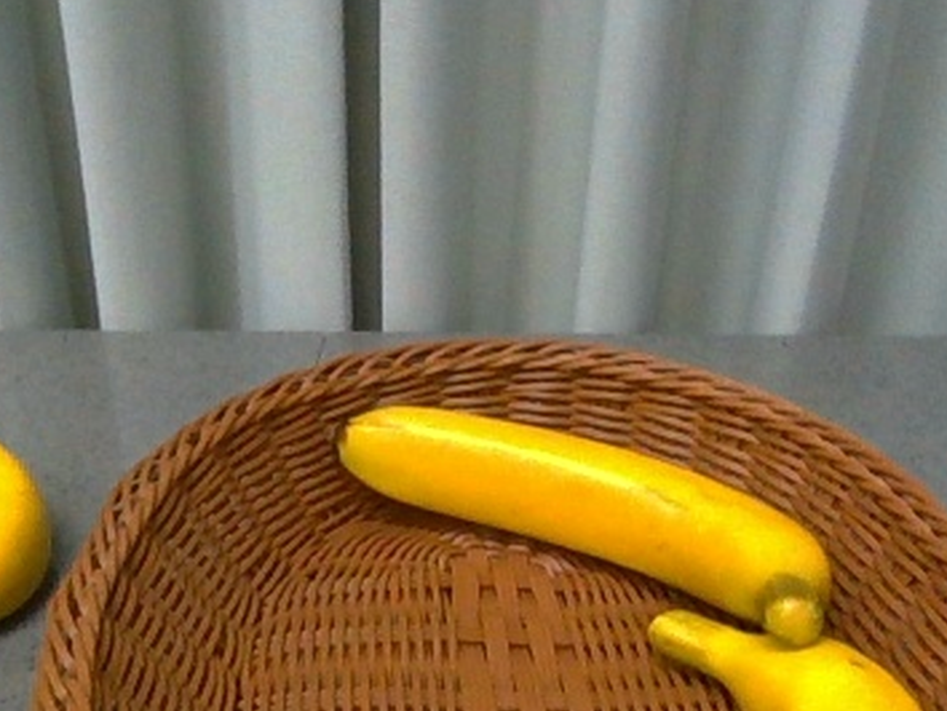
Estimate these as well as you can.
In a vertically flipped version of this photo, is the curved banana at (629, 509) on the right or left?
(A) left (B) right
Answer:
B
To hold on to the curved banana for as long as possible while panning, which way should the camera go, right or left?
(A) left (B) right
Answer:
B
